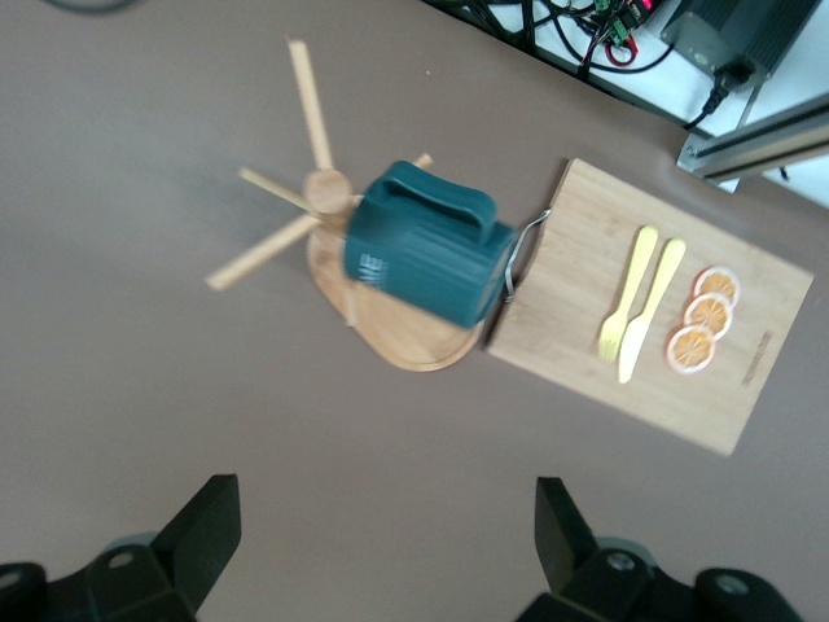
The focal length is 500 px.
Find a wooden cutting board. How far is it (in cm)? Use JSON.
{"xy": [548, 329], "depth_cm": 56.7}
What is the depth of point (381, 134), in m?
0.55
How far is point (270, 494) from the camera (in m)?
0.57
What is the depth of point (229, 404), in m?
0.56
